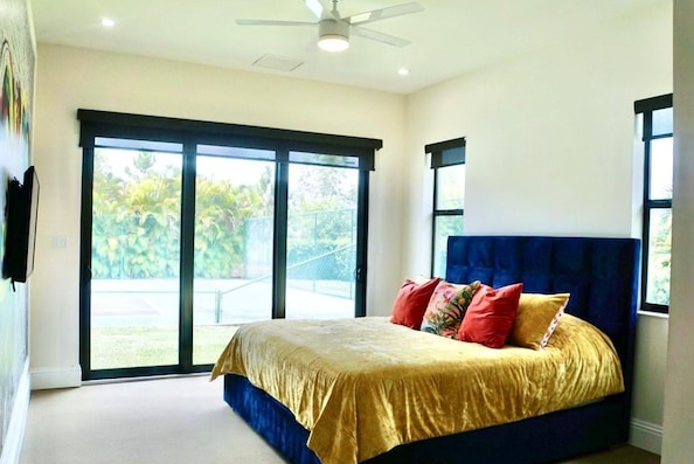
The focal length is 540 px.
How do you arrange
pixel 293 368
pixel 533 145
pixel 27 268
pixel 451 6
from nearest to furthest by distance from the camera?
pixel 27 268 < pixel 293 368 < pixel 451 6 < pixel 533 145

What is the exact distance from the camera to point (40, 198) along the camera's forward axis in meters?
4.58

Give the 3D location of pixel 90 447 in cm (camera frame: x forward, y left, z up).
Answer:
(335, 160, -134)

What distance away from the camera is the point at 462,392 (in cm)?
286

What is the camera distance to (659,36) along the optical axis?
348 cm

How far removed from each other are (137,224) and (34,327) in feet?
3.92

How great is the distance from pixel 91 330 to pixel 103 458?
1.89m

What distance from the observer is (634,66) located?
12.0 feet

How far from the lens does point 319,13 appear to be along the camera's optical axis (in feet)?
10.6

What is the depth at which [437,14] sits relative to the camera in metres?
3.76

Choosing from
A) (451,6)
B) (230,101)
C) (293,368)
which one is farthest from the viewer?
(230,101)

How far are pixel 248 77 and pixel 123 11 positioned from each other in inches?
61.5

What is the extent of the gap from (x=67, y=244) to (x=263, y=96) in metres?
2.27

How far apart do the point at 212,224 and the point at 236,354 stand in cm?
167

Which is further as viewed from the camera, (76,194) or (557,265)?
(76,194)

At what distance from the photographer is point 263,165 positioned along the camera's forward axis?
545 centimetres

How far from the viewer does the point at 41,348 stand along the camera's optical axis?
456 cm

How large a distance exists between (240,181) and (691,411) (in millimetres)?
4623

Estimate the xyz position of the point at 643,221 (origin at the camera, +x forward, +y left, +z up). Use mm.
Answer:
(3663, -2040, 72)

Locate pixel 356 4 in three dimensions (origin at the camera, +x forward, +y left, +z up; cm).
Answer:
(363, -7, 153)

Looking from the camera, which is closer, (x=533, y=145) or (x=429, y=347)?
(x=429, y=347)

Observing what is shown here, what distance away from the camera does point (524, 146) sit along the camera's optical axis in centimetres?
452

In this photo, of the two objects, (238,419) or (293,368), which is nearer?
(293,368)
